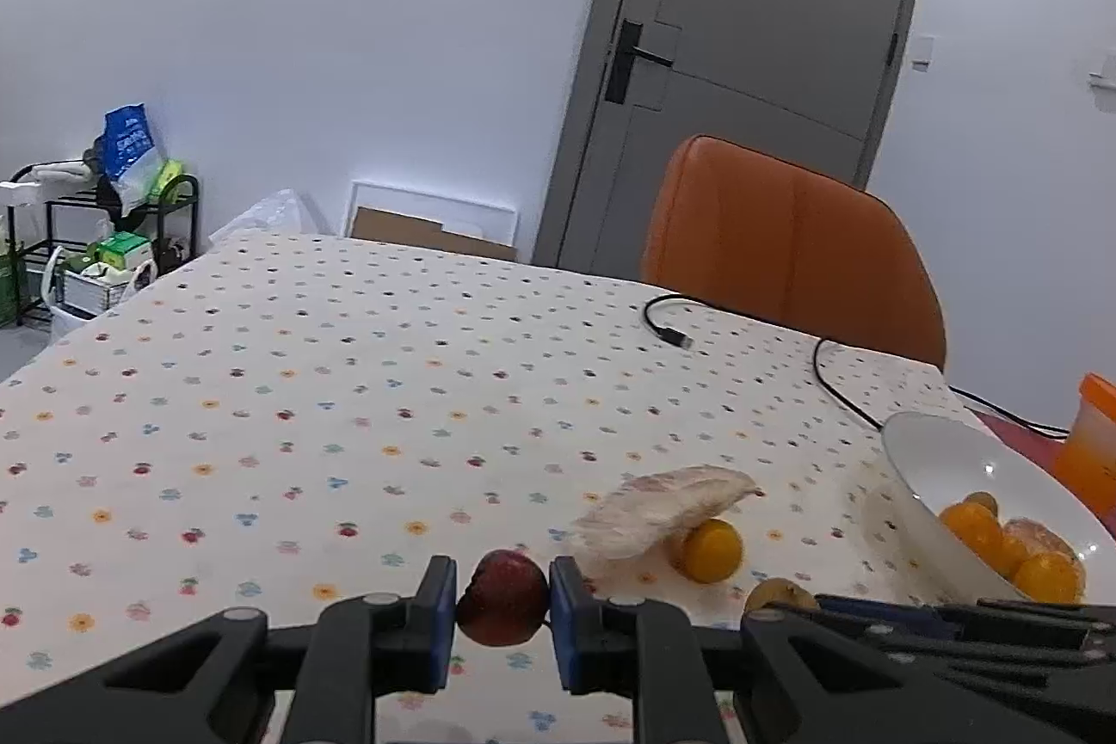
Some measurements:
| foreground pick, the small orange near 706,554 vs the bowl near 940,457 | The small orange |
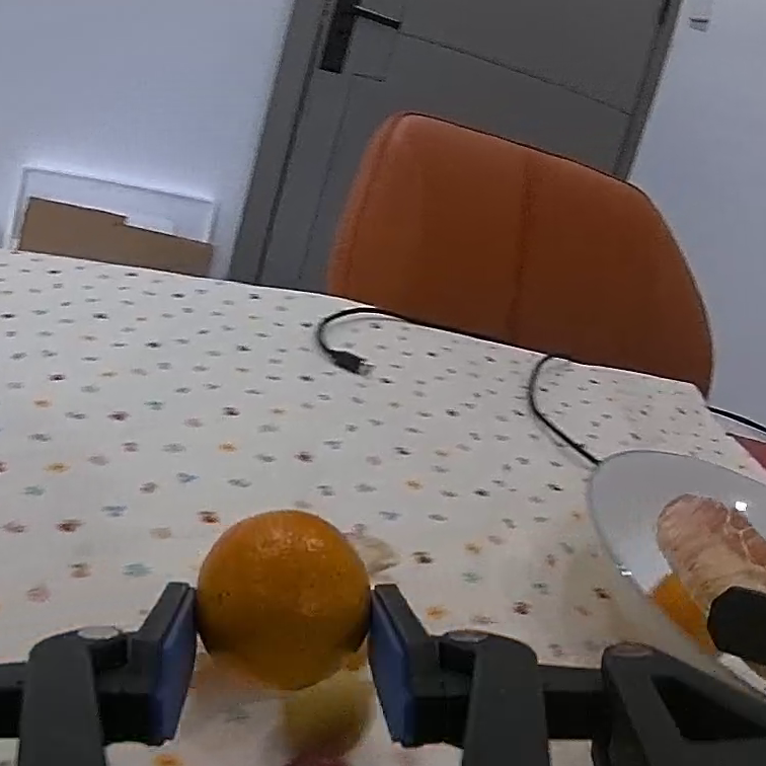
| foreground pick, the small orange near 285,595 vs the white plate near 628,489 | The small orange |
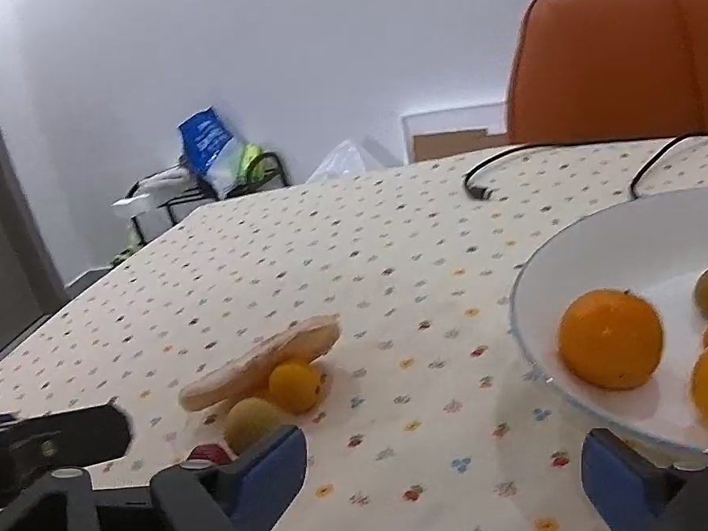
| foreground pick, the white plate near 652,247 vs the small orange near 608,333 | The small orange |
